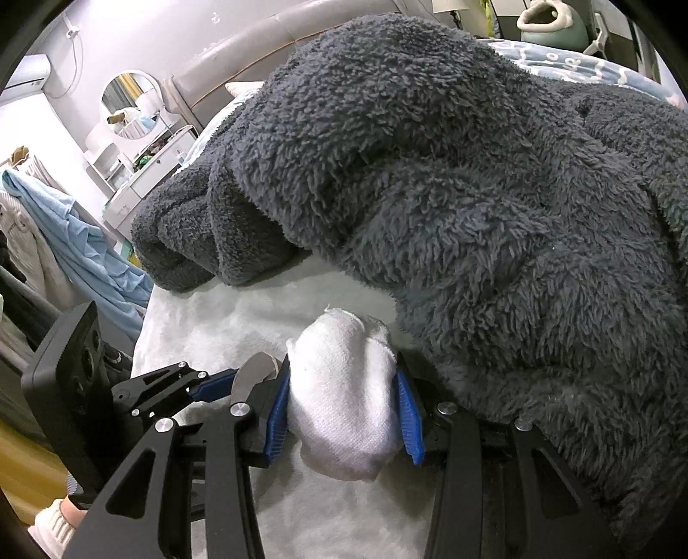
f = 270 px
Input: Give the 3D distance separating point (309, 256) and point (351, 234). (in cm) Tell me briefly.
Output: Around 15.4 centimeters, point to point.
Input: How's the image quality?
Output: Well lit and mostly sharp, dark rounded corners
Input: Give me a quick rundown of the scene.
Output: A black gripper with blue pads is in front of a bed in a bedroom, with a bunched-up white cloth between its jaws. A fluffy dark grey blanket covers much of the bed. Clothes hang on the left, and a white dressing table with a round mirror is in the background.
Input: What's nearer the camera in this picture, the white balled cloth wad located at (341, 395) or point (127, 231)? Tell me briefly.
Output: The white balled cloth wad located at (341, 395) is closest.
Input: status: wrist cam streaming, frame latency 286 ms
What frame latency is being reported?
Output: The reported frame latency is 286 ms.
Input: If I'm looking through this camera, how far away is point (239, 225)? (in cm) Tell me briefly.
Output: Depth: 21.0 centimeters.
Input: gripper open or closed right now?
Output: Partly open, around a white cloth
